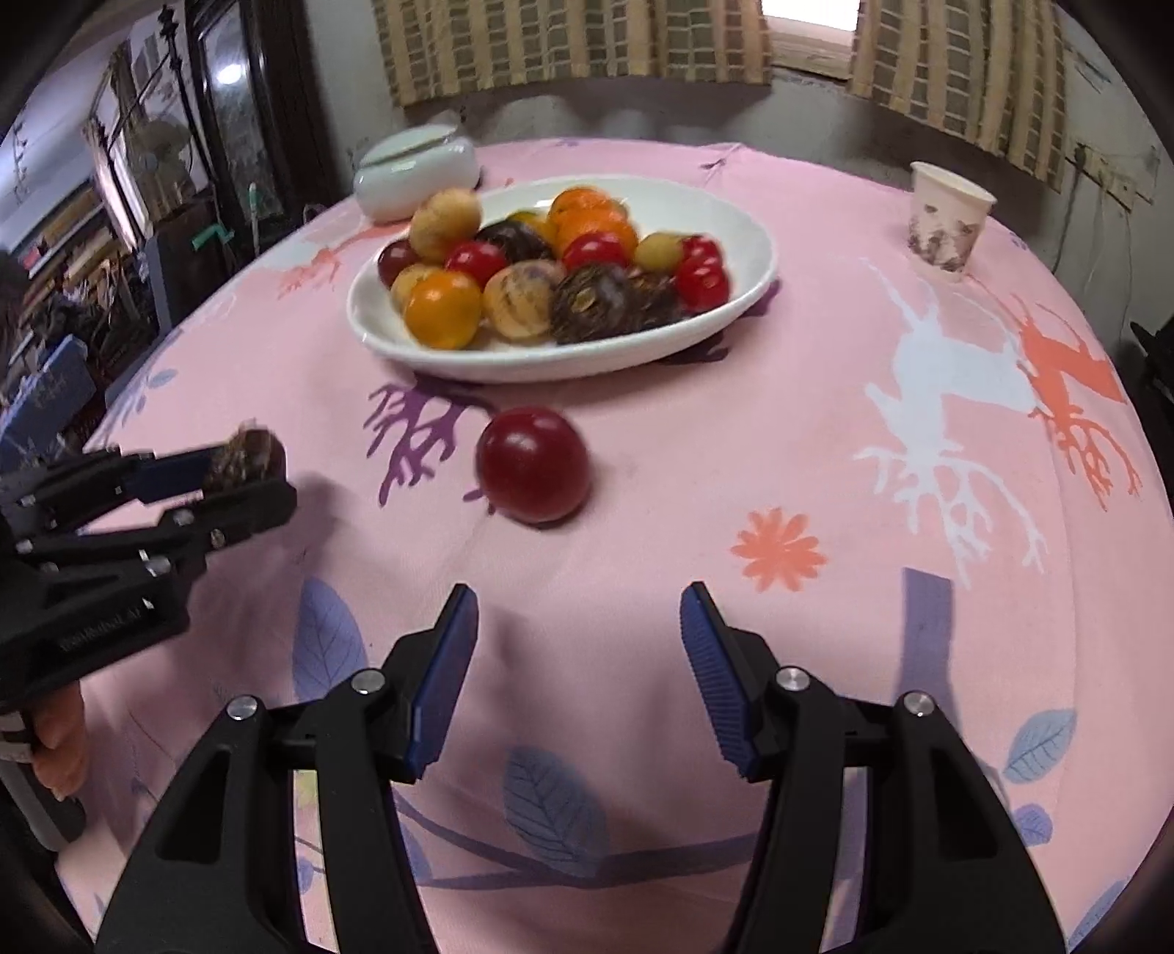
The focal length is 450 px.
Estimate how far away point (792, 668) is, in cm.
7.6
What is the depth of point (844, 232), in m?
0.280
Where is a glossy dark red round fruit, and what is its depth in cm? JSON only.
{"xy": [532, 459], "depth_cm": 14.2}
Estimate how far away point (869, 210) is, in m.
0.307
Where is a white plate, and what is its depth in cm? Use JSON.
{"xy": [662, 207], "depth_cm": 28.6}
